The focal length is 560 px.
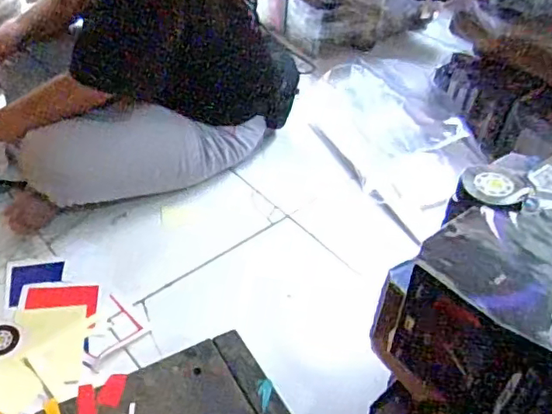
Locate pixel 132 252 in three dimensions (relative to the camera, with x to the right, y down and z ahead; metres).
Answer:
(-0.257, 0.080, 0.978)

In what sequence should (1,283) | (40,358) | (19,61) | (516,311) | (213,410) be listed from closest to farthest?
(516,311), (213,410), (40,358), (1,283), (19,61)

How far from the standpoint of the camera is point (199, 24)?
899mm

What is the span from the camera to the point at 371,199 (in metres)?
1.05

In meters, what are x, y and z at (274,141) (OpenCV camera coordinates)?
(-0.006, -0.137, 1.189)

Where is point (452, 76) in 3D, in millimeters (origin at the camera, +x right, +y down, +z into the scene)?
(339, -253, 1147)

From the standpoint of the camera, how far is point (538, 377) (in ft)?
1.42

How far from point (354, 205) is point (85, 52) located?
1.766ft

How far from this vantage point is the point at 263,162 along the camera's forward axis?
3.752 feet

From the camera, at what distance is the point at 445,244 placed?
1.582 feet

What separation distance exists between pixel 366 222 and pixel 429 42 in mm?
745

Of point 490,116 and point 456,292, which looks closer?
point 456,292

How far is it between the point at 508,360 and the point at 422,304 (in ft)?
0.25

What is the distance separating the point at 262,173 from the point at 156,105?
0.27m

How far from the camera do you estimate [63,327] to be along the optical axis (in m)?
0.84

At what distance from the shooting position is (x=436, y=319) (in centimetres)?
48.0

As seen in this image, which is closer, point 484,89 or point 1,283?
point 1,283

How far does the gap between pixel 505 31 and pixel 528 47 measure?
5.5 cm

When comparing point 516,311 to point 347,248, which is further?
point 347,248

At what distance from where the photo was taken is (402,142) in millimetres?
1100

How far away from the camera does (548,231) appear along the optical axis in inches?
19.47

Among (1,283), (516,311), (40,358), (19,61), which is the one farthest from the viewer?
(19,61)

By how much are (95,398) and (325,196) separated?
622 mm
